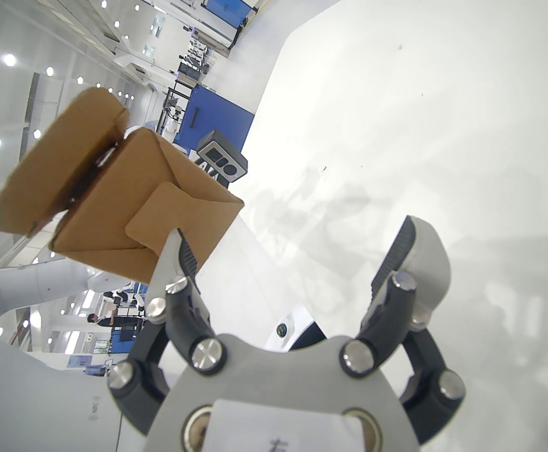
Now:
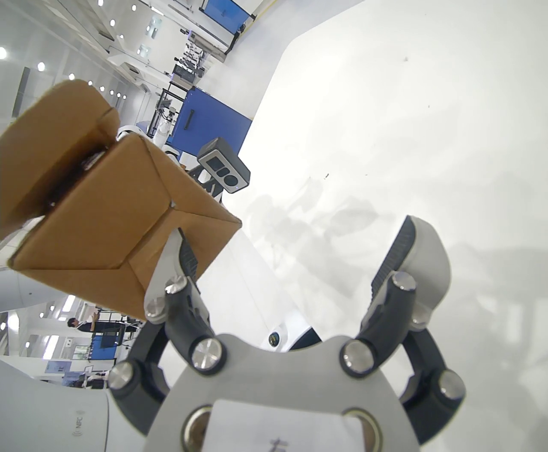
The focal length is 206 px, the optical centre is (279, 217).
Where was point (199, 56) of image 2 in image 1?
[203, 53]
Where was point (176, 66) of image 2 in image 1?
[181, 63]
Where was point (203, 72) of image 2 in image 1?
[208, 69]
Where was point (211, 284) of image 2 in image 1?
[222, 279]
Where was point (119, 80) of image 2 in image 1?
[126, 81]
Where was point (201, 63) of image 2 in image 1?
[205, 59]
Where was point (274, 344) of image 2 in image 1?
[281, 335]
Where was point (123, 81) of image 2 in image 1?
[130, 82]
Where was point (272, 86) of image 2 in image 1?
[272, 80]
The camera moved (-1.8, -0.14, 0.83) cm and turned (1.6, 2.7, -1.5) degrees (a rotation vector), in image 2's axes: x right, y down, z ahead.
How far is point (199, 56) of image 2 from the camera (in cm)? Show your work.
Same point in image 1: (203, 53)
Lens distortion: too large to triangulate
Estimated depth ≈ 488.1 cm
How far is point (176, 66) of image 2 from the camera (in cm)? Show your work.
Same point in image 1: (181, 63)
Lens distortion: too large to triangulate
Estimated depth ≈ 482.2 cm
